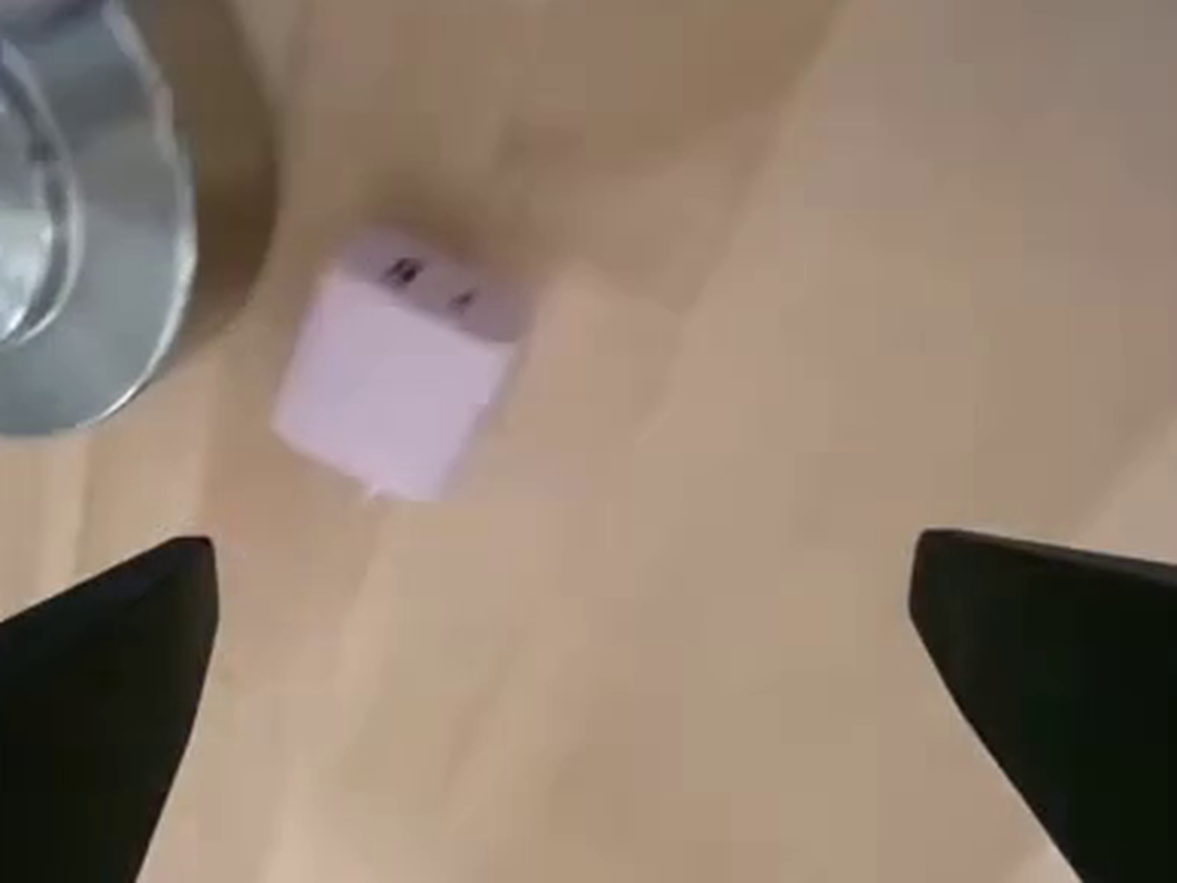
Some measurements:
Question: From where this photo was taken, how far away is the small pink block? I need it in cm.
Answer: 19.6 cm.

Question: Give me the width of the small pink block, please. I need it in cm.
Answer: 4.1 cm.

